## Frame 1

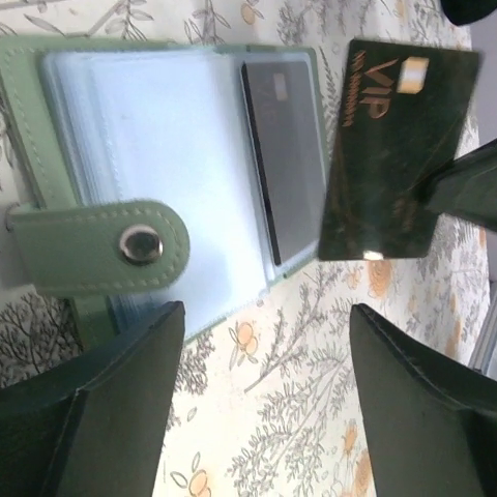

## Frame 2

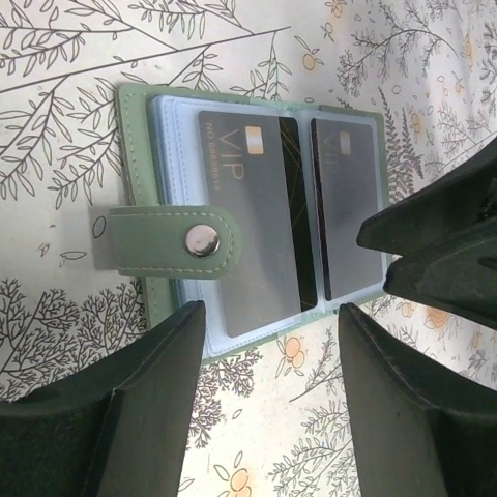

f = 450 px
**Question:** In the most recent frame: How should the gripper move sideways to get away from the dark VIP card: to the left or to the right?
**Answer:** Left

